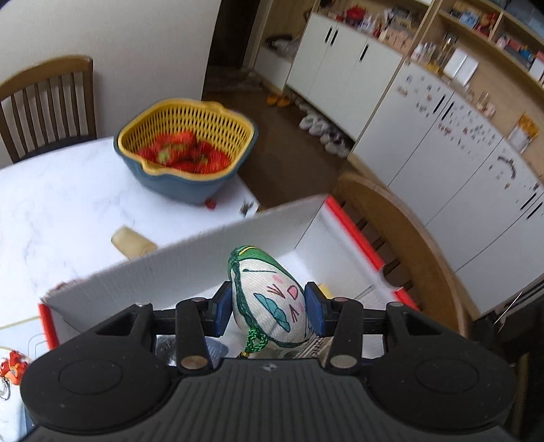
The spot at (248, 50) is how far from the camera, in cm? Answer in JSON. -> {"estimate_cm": 242.6}
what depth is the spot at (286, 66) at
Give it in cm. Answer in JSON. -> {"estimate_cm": 215.3}
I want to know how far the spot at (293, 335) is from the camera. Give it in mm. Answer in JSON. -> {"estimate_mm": 130}
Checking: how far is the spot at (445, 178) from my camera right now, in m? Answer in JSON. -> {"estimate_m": 1.330}
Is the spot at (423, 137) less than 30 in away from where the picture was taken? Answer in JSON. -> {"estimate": false}
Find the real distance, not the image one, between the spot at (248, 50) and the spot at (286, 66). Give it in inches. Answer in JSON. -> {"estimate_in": 26.5}
